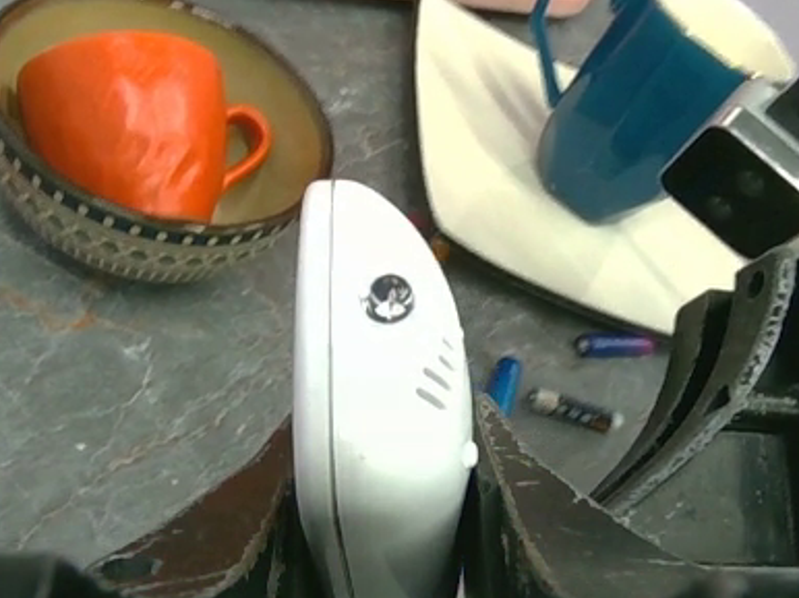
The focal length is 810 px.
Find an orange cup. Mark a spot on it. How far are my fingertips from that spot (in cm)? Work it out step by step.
Where the fingertips would meet: pixel (399, 418), depth ≈ 14.9 cm
Orange cup: pixel (125, 112), depth ≈ 24.1 cm
Ahead = object depth - fingertip depth = 24.1 - 14.9 = 9.2 cm
Right of the fingertips ≈ -8.3 cm
Down from the fingertips ≈ -7.9 cm
Distance = sqrt(ahead^2 + right^2 + down^2) = sqrt(9.2^2 + (-8.3)^2 + (-7.9)^2) = 14.7 cm
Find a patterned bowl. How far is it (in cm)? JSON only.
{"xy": [125, 243], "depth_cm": 23.0}
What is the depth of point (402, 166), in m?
0.396
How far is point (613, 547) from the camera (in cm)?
8.2
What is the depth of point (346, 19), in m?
0.453
